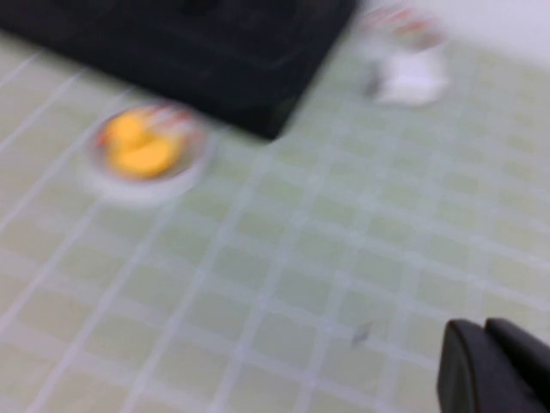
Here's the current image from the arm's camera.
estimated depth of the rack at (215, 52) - 46.8 centimetres
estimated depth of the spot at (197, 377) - 31.4 centimetres
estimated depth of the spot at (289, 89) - 44.6 centimetres
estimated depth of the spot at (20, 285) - 33.5 centimetres
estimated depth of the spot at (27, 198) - 37.8 centimetres
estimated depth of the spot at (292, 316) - 34.9 centimetres
